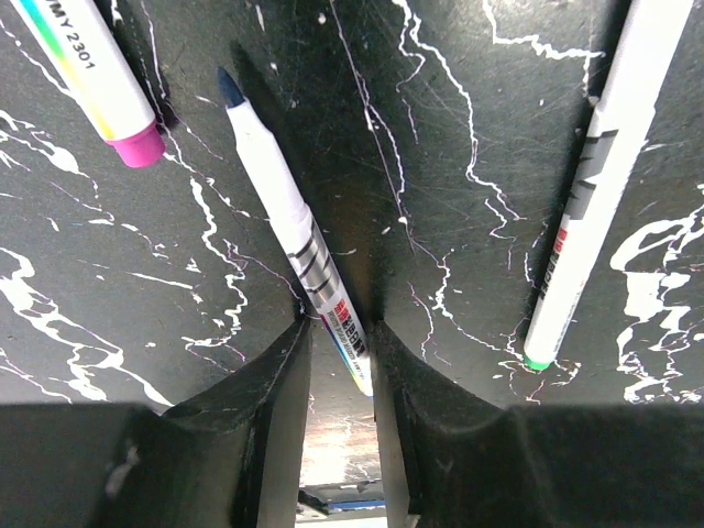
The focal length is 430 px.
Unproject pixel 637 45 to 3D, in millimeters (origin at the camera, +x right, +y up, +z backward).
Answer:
(49, 37, -71)

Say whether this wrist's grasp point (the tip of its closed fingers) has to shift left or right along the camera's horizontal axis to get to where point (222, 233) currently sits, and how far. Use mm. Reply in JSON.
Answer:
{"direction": "left", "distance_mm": 30}

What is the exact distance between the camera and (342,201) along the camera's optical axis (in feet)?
0.345

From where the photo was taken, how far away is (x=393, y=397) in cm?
7.9

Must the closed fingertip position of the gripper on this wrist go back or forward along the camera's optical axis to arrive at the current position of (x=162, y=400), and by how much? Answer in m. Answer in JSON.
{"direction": "forward", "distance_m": 0.048}

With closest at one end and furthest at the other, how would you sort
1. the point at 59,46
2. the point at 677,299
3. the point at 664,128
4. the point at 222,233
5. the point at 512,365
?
the point at 59,46, the point at 664,128, the point at 222,233, the point at 677,299, the point at 512,365

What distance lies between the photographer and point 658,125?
8.9 centimetres

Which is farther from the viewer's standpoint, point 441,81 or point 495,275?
point 495,275

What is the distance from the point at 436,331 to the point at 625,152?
0.084 meters

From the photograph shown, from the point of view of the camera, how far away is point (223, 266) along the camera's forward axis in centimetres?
12.4

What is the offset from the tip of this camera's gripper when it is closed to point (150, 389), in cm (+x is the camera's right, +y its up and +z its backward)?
(-8.3, -3.5, -3.9)

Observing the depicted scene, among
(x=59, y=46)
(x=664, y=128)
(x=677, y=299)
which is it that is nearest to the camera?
(x=59, y=46)

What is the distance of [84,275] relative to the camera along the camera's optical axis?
0.127 m

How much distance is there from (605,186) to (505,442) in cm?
7.6

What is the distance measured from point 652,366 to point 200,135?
0.187 m

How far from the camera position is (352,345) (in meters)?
0.146

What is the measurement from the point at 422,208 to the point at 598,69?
45 mm

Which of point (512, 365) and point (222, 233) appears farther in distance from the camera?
point (512, 365)

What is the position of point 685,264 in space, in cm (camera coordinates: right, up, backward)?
(9.9, 0.1, -12.3)

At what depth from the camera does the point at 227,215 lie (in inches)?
4.28

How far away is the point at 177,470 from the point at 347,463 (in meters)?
0.255

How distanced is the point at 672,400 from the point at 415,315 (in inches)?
5.84

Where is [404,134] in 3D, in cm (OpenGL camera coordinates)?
(1.3, 2.8, -9.1)

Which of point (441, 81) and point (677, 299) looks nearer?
point (441, 81)

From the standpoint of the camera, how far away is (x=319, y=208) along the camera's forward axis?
107mm

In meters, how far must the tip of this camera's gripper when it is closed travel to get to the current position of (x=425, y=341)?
0.033

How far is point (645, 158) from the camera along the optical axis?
0.313ft
